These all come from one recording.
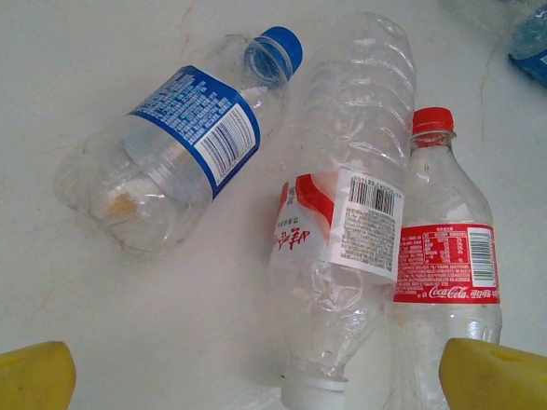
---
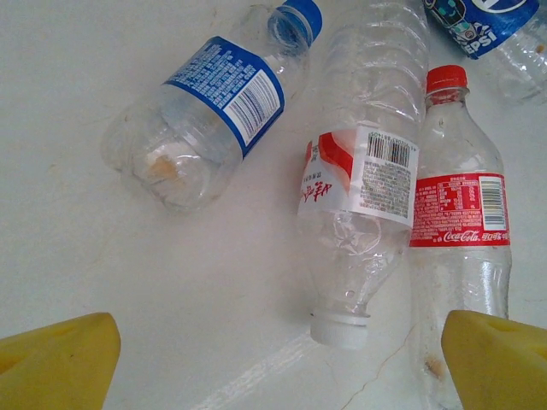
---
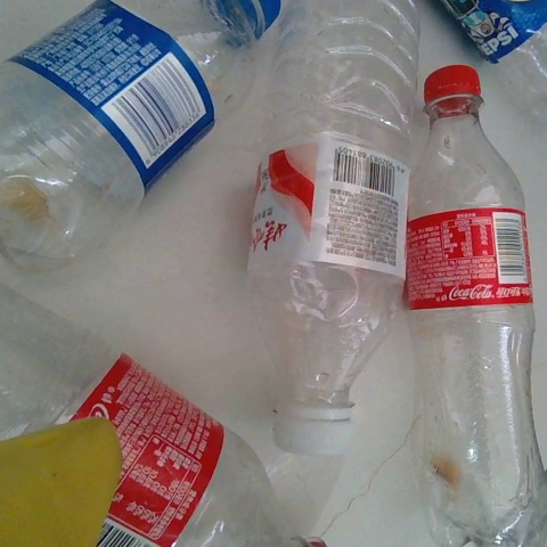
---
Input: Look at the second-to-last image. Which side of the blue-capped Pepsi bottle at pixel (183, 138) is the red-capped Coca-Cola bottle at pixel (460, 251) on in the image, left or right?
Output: right
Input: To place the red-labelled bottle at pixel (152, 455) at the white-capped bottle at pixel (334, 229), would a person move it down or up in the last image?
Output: up
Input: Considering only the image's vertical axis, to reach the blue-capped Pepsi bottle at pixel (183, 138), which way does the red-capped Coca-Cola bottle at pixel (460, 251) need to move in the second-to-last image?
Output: up
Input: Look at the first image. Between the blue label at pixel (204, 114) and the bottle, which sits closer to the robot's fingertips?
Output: bottle
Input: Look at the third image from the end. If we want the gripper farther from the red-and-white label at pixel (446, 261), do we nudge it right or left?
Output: left
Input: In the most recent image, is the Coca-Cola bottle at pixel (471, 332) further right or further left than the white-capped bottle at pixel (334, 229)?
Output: right
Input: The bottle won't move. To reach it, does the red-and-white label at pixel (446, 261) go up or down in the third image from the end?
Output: up
